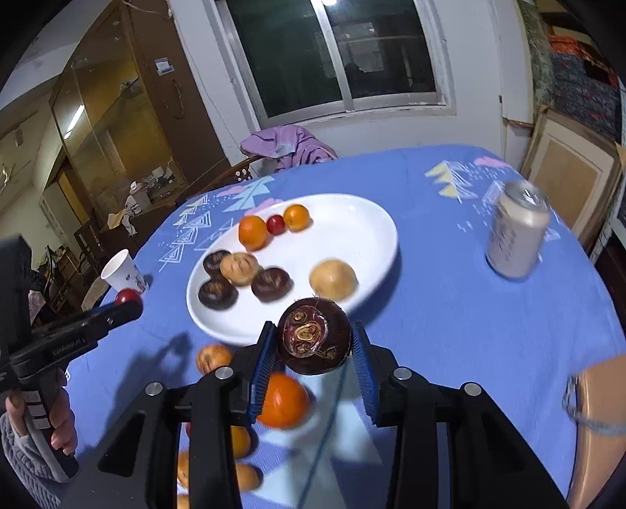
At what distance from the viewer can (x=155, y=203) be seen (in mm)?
1102

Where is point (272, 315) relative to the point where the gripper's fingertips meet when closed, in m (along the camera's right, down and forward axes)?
(-0.044, 0.013, 0.111)

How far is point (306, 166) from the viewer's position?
528mm

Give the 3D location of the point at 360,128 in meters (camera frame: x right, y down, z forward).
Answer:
(0.251, -0.752, 1.136)

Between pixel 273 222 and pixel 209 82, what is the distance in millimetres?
1333

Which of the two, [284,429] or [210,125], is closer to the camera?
[284,429]

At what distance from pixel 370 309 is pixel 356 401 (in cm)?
9.1

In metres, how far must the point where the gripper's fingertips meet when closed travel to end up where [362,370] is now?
0.040

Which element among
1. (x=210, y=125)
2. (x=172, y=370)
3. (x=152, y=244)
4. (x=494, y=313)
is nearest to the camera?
(x=494, y=313)

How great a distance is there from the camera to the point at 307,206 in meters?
0.362

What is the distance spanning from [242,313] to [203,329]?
0.177 feet

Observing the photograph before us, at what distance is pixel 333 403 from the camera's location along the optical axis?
173 millimetres

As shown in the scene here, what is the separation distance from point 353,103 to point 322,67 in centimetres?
29.0

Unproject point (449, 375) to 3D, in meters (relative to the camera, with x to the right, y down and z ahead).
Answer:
(0.109, 0.088, 0.159)

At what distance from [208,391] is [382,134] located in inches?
53.68

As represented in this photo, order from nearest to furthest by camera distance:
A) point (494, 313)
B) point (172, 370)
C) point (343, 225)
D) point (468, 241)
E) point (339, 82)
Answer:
point (494, 313), point (172, 370), point (468, 241), point (343, 225), point (339, 82)

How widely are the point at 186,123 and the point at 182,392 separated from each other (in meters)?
1.404

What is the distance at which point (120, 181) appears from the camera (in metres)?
1.254

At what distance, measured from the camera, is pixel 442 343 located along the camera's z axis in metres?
0.182

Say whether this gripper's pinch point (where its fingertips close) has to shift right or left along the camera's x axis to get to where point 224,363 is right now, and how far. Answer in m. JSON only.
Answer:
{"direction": "left", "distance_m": 0.083}

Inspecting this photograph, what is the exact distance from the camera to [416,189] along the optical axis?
1.165 ft

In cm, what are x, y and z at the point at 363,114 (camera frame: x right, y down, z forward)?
(26.3, -81.8, 109.0)

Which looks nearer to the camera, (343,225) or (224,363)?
(224,363)

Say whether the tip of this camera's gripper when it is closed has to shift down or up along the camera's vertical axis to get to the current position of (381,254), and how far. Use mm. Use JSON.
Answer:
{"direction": "up", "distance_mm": 49}

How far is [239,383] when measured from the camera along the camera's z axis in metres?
0.074

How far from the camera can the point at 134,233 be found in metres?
1.178

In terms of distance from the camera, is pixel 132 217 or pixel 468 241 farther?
pixel 132 217
